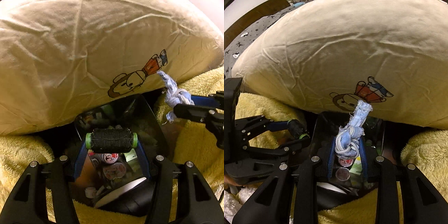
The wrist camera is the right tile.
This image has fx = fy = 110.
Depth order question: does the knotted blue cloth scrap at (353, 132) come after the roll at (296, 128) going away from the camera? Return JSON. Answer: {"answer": false}
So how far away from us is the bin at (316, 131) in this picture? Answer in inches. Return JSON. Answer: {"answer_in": 12.4}
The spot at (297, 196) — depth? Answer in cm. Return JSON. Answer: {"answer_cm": 4.2}
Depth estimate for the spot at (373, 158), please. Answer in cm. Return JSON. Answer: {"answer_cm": 7.5}
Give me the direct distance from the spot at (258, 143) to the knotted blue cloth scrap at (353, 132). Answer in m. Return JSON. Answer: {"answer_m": 0.255}
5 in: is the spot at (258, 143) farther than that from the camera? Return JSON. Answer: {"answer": true}
